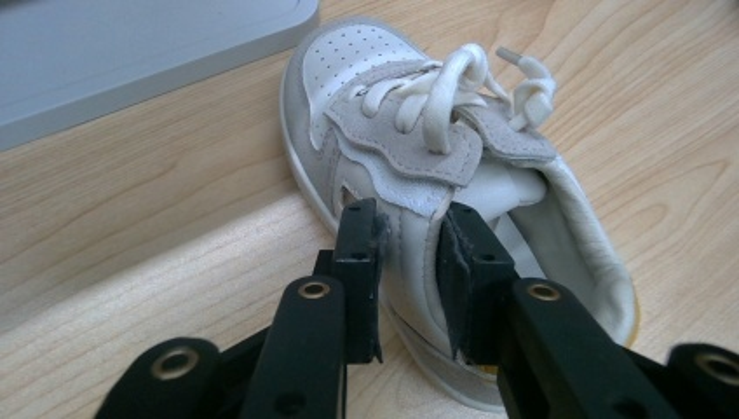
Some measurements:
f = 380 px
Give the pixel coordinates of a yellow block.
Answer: I'd need a view that shows the yellow block, and this one doesn't.
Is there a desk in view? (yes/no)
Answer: Yes
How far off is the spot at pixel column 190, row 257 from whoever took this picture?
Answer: About 14.9 cm from the camera.
